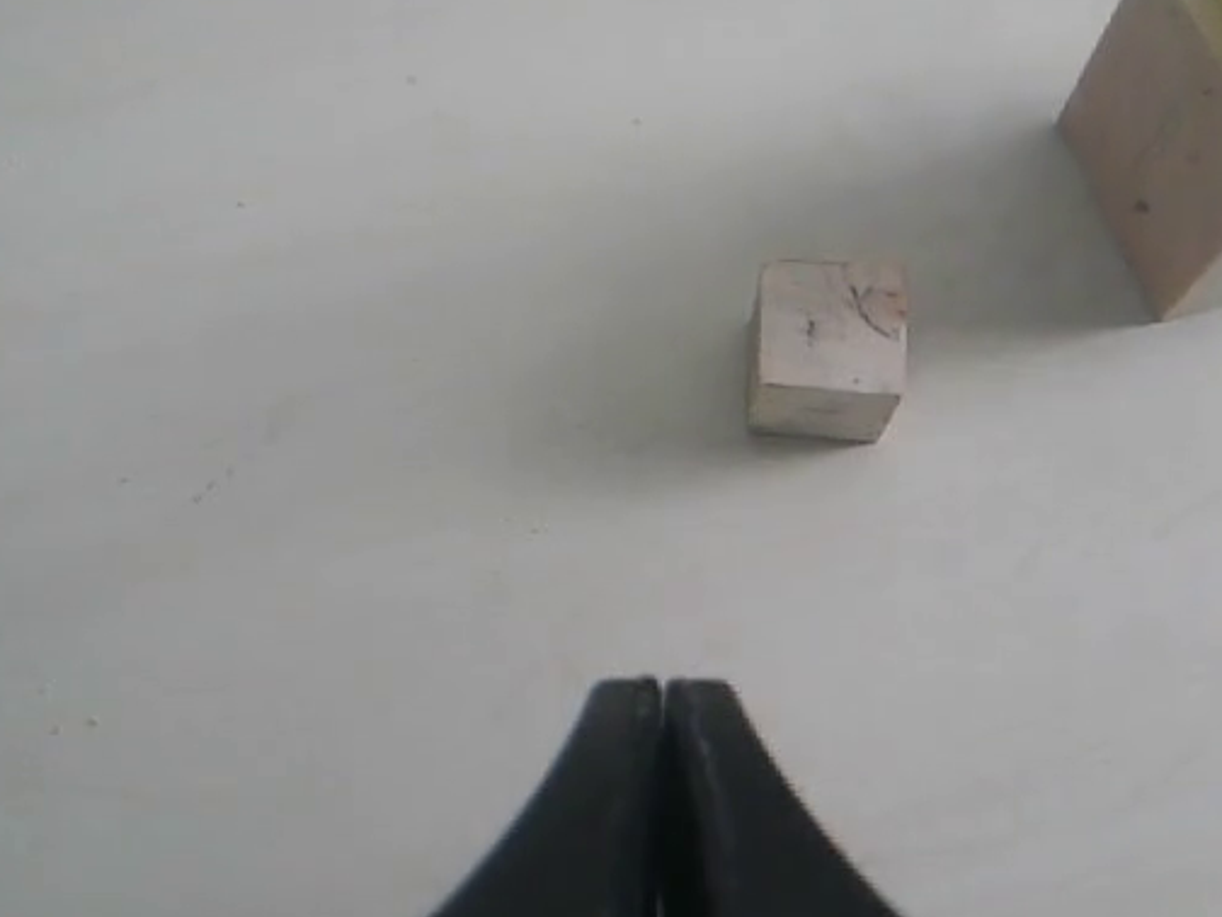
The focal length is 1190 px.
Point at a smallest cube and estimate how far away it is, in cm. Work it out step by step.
Location: (828, 328)
Edges: (828, 263), (828, 437)
Size in pixels = 437 - 263 = 174 px
Physical size ~ 5.0 cm
Distance from the camera = focal length * physical size / size in pixels = 1190 * 5.0 / 174 = 34.2 cm
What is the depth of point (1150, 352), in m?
0.37
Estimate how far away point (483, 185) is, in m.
0.39
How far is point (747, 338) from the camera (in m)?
0.37
